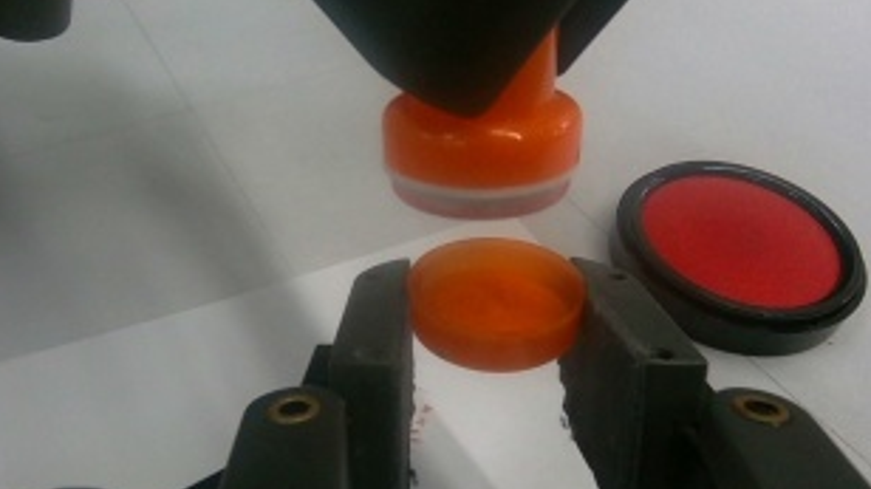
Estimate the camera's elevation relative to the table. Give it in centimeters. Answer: approx. 13 centimeters
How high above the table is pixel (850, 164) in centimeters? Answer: approx. 0 centimeters
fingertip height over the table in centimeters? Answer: approx. 4 centimeters
